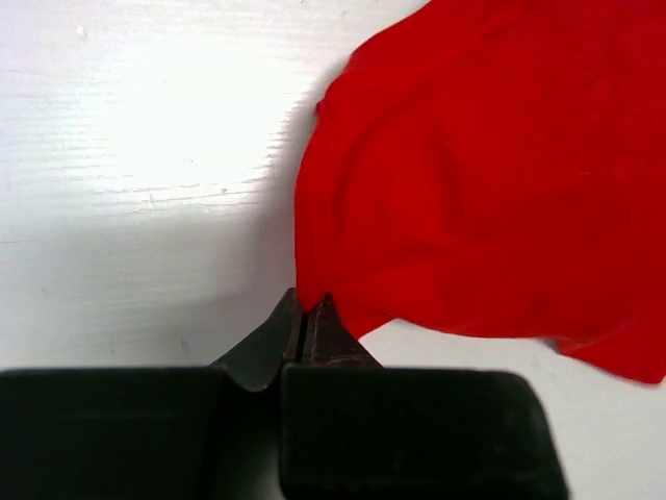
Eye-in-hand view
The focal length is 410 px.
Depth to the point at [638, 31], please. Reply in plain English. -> Seen from the camera, the point at [638, 31] lies at a depth of 0.209 m.
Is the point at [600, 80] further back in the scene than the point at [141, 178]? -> Yes
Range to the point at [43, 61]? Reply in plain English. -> The camera's distance to the point at [43, 61] comes out to 0.156 m.
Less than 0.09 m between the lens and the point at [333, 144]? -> No
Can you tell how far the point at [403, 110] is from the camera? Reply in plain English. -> Relative to the camera, the point at [403, 110] sits at a depth of 0.187 m.
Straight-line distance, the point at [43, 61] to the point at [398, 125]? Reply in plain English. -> The 3D distance between the point at [43, 61] and the point at [398, 125] comes to 0.146 m.
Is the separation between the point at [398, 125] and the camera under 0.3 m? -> Yes
